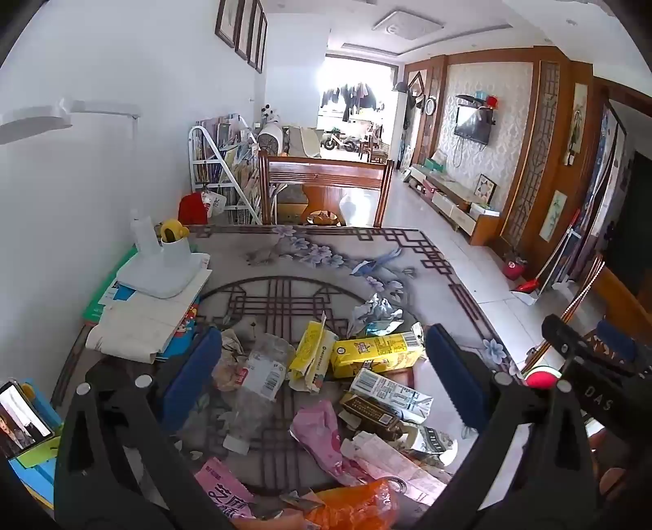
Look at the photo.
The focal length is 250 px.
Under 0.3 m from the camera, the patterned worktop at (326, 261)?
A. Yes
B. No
B
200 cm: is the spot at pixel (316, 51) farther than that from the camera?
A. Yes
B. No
A
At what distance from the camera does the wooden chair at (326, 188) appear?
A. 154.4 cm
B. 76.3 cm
B
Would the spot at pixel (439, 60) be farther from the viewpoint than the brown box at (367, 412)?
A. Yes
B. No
A
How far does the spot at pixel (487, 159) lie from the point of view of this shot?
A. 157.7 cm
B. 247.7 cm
B
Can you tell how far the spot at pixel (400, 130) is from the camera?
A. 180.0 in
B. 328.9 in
A
